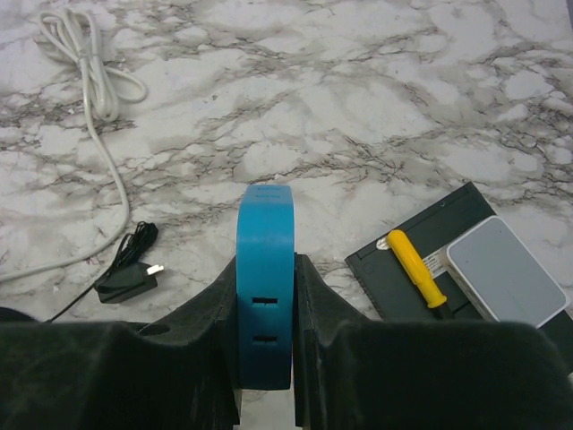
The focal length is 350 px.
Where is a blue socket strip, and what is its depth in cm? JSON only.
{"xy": [264, 304], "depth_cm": 10.0}
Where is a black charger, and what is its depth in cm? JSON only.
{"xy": [125, 278], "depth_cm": 35.6}
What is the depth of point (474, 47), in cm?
44.6
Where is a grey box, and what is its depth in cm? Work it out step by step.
Location: (506, 270)
Endpoints: (464, 234), (541, 325)
Span in the image = √((541 - 464)² + (325 - 234)²) = 119 px
Actual span ≈ 10.4 cm
Distance from the camera = focal length · actual span / span in the image = 350 · 10.4 / 119 = 30.6 cm
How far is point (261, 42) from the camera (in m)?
0.459
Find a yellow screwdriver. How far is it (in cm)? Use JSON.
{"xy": [416, 270], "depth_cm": 33.9}
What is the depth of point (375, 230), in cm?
39.1
